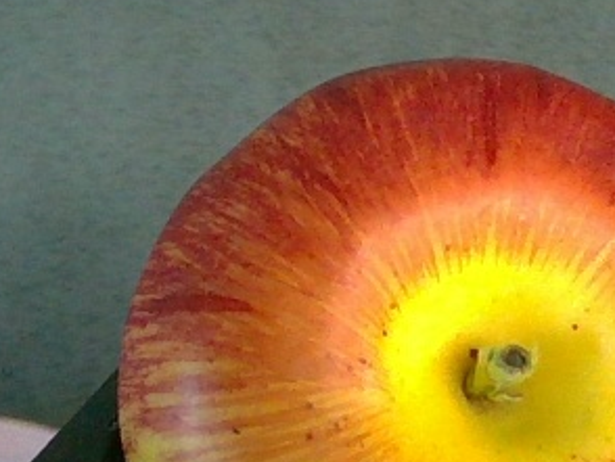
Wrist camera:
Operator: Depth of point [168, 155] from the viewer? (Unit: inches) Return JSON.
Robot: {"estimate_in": 14.6}
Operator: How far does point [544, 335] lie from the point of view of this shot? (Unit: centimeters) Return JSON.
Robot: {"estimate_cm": 7.4}
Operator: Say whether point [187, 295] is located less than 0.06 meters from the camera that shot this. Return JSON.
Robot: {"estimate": false}
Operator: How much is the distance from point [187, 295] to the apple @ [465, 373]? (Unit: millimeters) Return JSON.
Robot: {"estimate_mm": 26}
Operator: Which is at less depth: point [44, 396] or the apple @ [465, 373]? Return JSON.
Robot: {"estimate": "apple @ [465, 373]"}
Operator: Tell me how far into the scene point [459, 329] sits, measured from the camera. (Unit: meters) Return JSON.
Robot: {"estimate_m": 0.075}
